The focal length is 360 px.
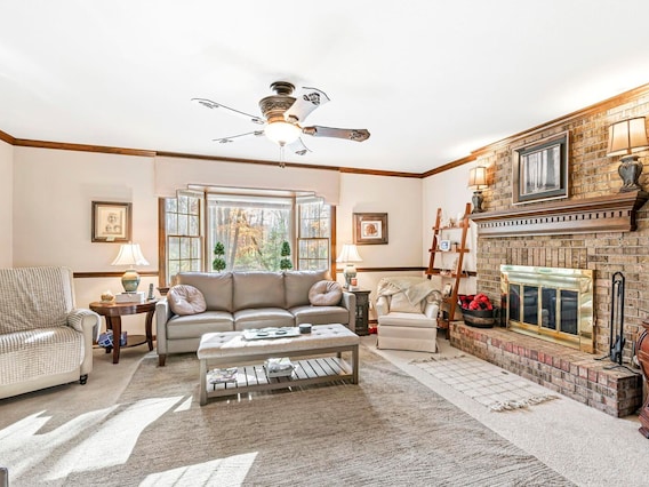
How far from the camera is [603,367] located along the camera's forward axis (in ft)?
9.12

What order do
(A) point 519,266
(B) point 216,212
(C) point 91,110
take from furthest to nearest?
(B) point 216,212 > (A) point 519,266 > (C) point 91,110

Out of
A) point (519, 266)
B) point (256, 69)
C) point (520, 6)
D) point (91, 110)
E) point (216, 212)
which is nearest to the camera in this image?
point (520, 6)

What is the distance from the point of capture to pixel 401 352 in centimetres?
415

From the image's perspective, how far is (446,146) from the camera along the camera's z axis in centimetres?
445

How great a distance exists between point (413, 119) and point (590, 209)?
1.79m

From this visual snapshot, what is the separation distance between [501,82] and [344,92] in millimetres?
1207

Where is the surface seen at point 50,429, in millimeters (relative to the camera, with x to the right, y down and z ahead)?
(-1876, 1274, 2452)

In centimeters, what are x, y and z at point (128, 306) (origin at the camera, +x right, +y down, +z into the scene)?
(-211, 68, 385)

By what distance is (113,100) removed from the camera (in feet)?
10.1

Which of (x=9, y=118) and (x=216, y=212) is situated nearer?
(x=9, y=118)

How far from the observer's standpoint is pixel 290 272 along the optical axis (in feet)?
16.2

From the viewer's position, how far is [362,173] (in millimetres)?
5625

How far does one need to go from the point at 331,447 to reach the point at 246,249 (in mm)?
3877

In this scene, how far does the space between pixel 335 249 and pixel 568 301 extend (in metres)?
3.06

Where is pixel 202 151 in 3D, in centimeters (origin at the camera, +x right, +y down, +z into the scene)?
(-162, -122, 474)

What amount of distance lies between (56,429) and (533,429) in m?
3.26

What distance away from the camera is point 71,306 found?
11.8ft

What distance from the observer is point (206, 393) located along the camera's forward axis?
111 inches

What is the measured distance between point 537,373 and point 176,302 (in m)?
3.73

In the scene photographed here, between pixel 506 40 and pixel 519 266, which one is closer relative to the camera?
pixel 506 40

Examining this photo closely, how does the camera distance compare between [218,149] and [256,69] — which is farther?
[218,149]

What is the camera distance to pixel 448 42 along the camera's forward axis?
86.6 inches
